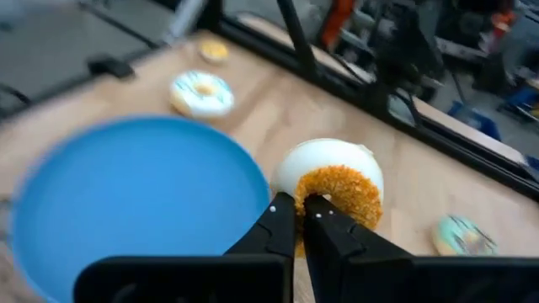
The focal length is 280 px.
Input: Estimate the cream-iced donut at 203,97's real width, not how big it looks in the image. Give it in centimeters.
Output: 7.9
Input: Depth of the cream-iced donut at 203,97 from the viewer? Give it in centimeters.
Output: 35.2
